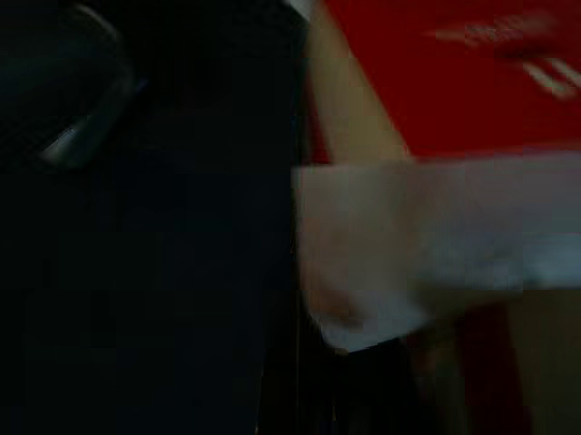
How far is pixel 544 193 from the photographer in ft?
0.237

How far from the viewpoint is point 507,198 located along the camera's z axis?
0.243ft

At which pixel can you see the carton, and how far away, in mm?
(454, 181), 74 mm

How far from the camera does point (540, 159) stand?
7.1 centimetres

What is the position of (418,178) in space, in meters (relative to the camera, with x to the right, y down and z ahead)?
(0.026, -0.007, 0.074)

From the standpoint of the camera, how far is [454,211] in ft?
0.247

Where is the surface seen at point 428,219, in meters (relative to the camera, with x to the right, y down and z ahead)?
(0.028, 0.001, 0.075)

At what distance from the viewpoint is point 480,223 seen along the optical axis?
0.076 meters

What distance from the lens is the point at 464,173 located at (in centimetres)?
7.3

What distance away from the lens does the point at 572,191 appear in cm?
7.0

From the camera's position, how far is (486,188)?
2.91 inches
